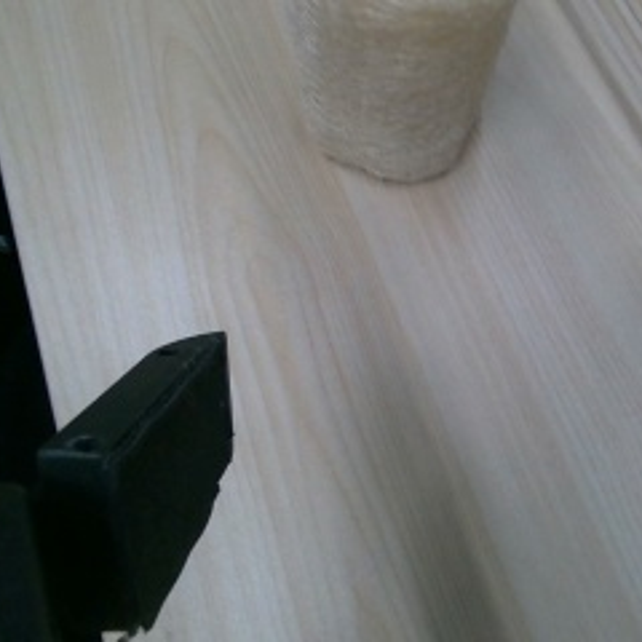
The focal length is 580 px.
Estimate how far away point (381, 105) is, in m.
0.162
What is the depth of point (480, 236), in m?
0.188
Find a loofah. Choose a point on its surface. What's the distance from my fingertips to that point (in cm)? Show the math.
Where the fingertips would meet: pixel (440, 354), depth ~ 11.2 cm
Loofah: pixel (397, 57), depth ~ 14.5 cm
Ahead = object depth - fingertip depth = 14.5 - 11.2 = 3.3 cm
Right of the fingertips ~ -0.8 cm
Down from the fingertips ~ -7.2 cm
Total distance = sqrt(ahead**2 + right**2 + down**2) = sqrt(3.3**2 + (-0.8)**2 + (-7.2)**2) = 8.0 cm
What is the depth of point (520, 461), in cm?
16.8
